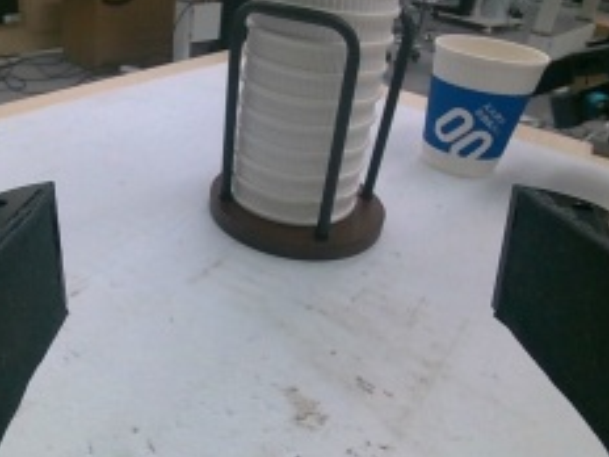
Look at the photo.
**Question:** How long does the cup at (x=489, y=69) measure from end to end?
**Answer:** 10.5 cm

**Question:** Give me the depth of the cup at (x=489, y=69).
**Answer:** 38.6 cm

